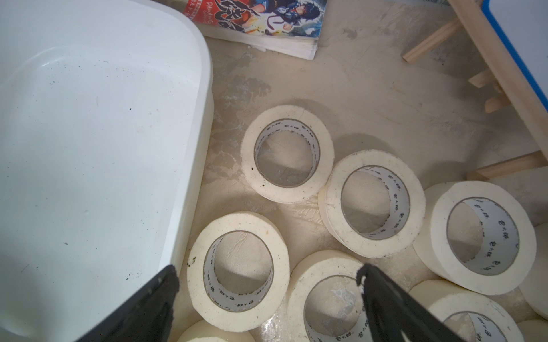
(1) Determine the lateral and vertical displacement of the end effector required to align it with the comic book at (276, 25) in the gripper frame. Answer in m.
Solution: It's 0.006 m right and 0.137 m up.
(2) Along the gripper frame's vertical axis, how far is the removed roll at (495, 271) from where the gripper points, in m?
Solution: Move 0.108 m down.
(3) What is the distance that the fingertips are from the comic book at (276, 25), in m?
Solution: approx 0.306 m
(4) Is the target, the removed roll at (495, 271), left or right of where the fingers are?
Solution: It's right for the removed roll at (495, 271).
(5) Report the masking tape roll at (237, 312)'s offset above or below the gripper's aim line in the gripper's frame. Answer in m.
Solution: Move the gripper 0.138 m down.
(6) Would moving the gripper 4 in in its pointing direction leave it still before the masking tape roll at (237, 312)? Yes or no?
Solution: no
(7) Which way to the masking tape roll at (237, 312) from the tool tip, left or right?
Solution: It's left for the masking tape roll at (237, 312).
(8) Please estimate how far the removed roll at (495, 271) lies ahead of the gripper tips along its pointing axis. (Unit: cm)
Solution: Something like 8.7 cm.
